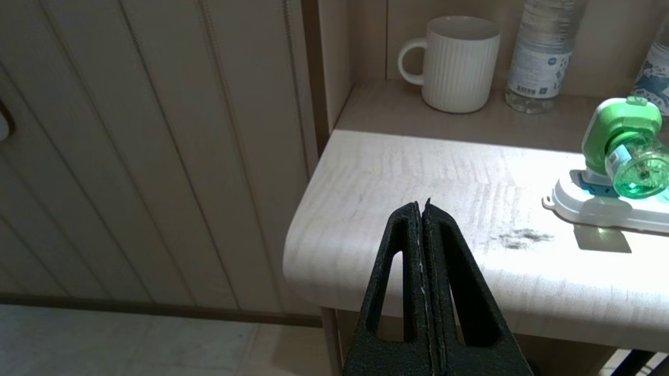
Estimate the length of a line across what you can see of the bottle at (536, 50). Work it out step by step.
Real size ~ 6.5 cm
Opposite edges: (515, 45), (569, 60)
Size in pixels = sqrt((569 - 515)**2 + (60 - 45)**2) = 56 px
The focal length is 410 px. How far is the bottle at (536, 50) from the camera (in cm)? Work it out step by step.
Depth = focal length * real size / size in pixels = 410 * 6.5 / 56 = 47.6 cm
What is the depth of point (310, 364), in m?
1.11
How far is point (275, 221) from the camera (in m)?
0.85
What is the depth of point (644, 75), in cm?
49.8
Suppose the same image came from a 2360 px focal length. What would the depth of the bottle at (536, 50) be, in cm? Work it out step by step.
Depth = focal length * real size / size in pixels = 2360 * 6.5 / 56 = 273.9 cm
